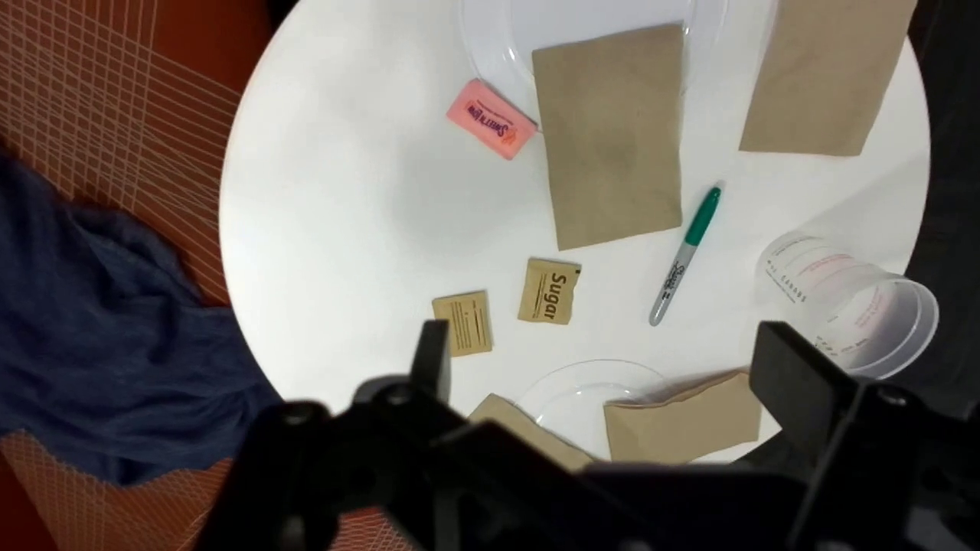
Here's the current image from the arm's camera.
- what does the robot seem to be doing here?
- tidying or setting a table
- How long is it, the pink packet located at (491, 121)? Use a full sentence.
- The maximum extent of the pink packet located at (491, 121) is roughly 6.2 cm.
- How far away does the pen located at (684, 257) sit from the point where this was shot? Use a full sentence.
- Relative to the camera, the pen located at (684, 257) sits at a depth of 48.2 cm.
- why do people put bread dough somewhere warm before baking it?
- the warmth helps the yeast work so the dough rises.
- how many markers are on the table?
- there is one marker.
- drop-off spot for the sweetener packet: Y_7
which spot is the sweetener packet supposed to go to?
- it's supposed to go to Y_7.
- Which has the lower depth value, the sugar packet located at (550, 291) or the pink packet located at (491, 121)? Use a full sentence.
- Between the sugar packet located at (550, 291) and the pink packet located at (491, 121), the one closer to the camera is the pink packet.
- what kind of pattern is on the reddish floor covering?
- thin, pale crisscrossing lines
